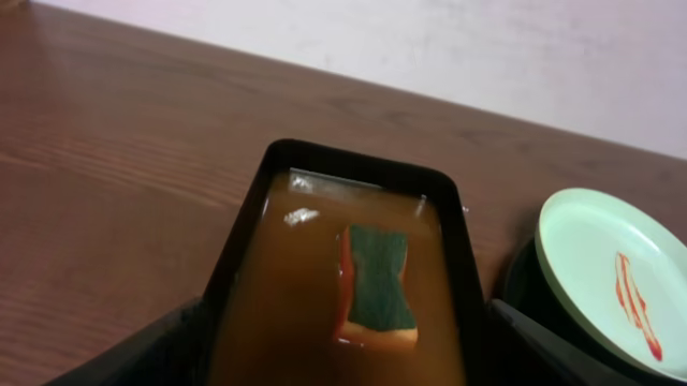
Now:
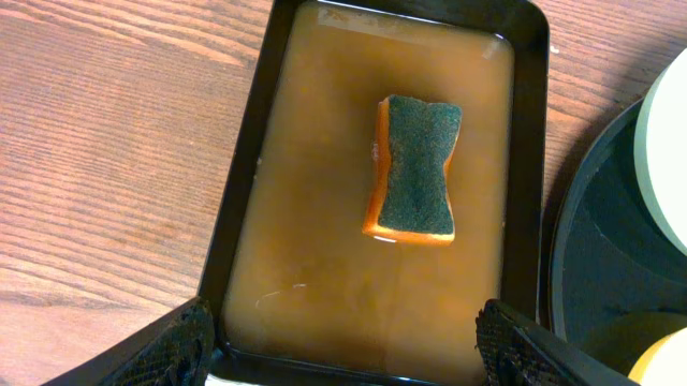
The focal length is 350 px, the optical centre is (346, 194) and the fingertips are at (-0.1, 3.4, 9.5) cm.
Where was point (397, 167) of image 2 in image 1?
[360, 276]
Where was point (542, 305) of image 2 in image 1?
out of view
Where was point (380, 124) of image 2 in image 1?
[343, 246]
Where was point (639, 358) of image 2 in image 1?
out of view
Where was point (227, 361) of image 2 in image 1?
out of view
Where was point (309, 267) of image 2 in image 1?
[282, 375]
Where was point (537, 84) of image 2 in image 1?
[457, 223]
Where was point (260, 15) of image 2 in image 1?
[244, 178]
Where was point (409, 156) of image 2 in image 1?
[369, 268]
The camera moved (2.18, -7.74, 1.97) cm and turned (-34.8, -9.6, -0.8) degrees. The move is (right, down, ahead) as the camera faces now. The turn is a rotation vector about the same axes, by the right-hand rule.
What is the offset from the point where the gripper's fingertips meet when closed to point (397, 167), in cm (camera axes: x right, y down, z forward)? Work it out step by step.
In image 1: (360, 276)
Lens distortion: small
Corrected for the turn = (360, 276) rotated by (34.8, 9.6, 0.8) degrees = (424, 55)
Parallax in y = 55 - 167 = -112 px
Pixels from centre = 55 - 194 = -139 px
Depth = (focal length · move down - pixels from centre · move ahead) / parallax = (350 · (-7.74) - (-139) · 1.97) / (-112) = (-2709 - (-273.83)) / (-112) = -2435.17 / (-112) = 21.7 cm
Right of the camera = (x - centre x) · depth / focal length = (397 - 346) · 21.7 / 350 = 3.2 cm
Down from the camera = (y - centre y) · depth / focal length = (167 - 194) · 21.7 / 350 = -1.7 cm
From the fingertips = (right, down, depth) - fingertips = (3.2, -1.7, 21.7) - (-0.1, 3.4, 9.5) = (3.3, -5.1, 12.2) cm
Is that point where the fingertips would close? no
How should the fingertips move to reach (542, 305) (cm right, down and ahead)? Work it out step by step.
In image 1: out of view, so can't triangulate
Estimated depth ≈ 21.7 cm
Right of the camera ≈ 12.3 cm
Down from the camera ≈ 7.0 cm
From the fingertips = (right, down, depth) - fingertips = (12.3, 7.0, 21.7) - (-0.1, 3.4, 9.5) = (12.4, 3.6, 12.2) cm
Is that point where the fingertips would close? no
